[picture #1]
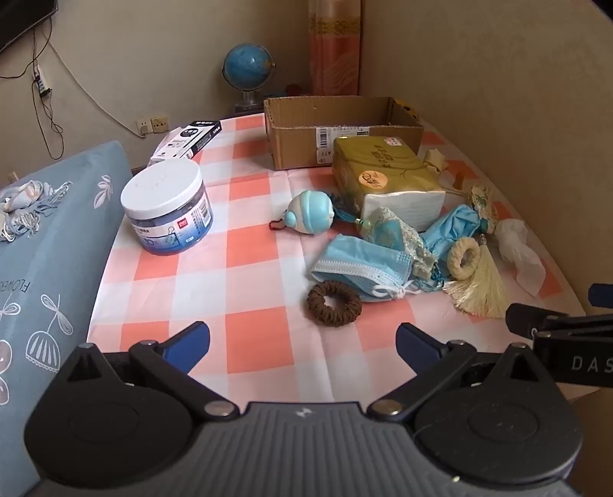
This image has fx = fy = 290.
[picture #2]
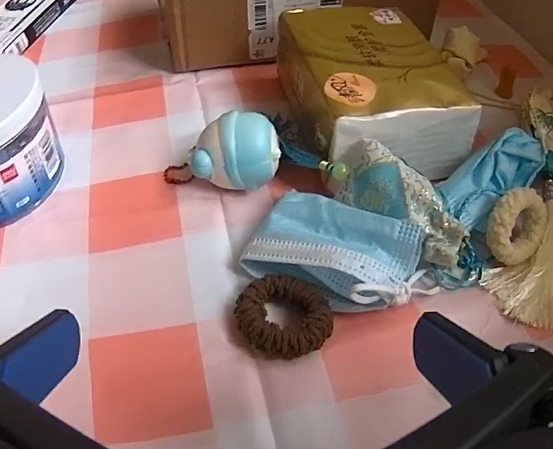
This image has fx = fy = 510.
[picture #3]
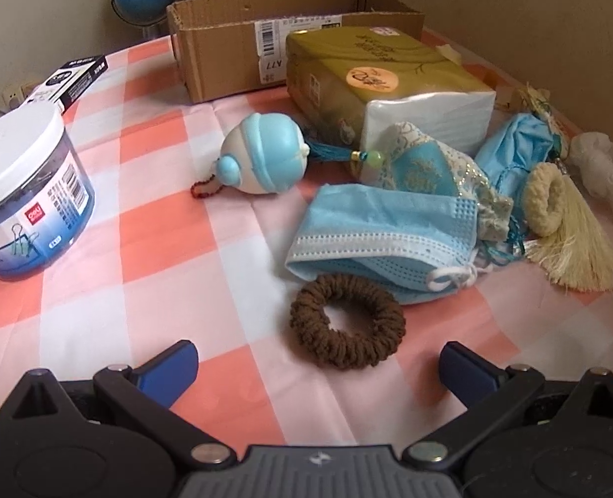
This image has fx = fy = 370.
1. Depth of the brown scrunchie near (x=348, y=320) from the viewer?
159 millimeters
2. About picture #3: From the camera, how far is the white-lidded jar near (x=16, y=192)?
149 millimeters
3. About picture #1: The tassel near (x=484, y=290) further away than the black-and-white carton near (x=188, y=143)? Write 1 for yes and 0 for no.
0
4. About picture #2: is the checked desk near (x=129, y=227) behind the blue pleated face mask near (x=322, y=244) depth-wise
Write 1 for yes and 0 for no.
1
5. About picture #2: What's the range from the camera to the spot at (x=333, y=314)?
252 millimeters
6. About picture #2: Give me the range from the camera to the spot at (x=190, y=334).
246 millimeters
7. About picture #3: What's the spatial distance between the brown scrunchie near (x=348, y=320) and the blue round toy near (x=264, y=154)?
94 millimeters
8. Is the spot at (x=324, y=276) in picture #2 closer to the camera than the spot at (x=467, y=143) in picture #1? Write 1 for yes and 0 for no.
1
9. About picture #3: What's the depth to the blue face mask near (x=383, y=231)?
160 millimeters
